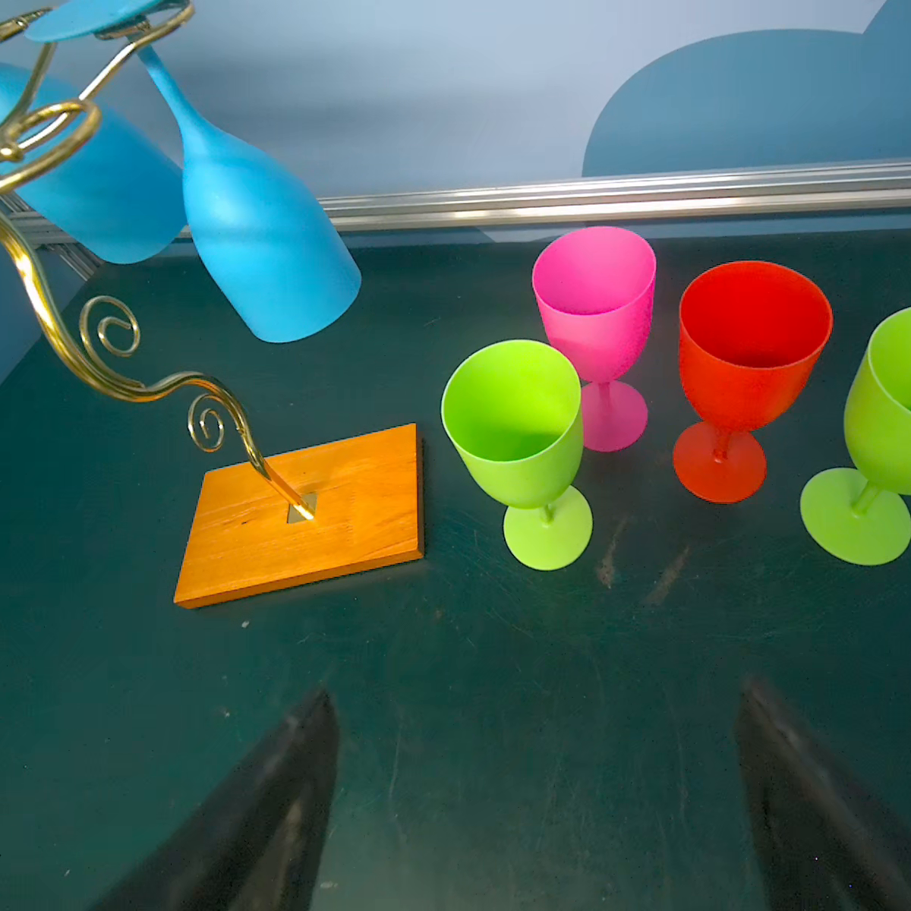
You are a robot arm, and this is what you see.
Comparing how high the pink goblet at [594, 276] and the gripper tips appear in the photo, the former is higher.
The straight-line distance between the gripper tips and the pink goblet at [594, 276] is 34.0 centimetres.
